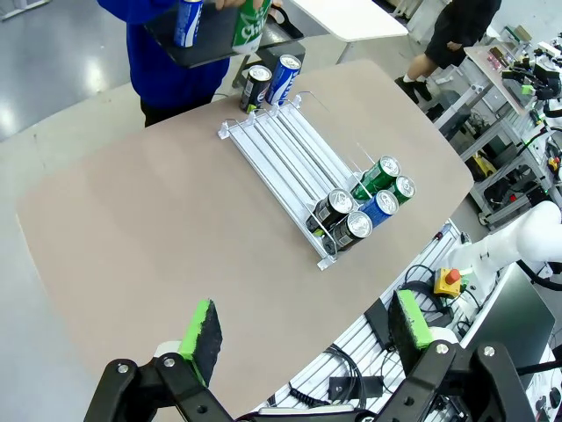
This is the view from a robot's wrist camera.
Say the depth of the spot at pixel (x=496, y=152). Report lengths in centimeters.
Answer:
Depth: 223.3cm.
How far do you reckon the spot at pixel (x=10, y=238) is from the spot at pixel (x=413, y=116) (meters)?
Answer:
Somewhere around 1.832m.
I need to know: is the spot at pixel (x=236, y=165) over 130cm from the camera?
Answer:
no
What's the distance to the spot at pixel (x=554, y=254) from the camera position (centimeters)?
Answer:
The depth is 59.0cm.
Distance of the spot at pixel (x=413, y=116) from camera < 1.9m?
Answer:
yes
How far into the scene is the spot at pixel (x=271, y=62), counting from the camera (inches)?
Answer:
The depth is 65.5in.
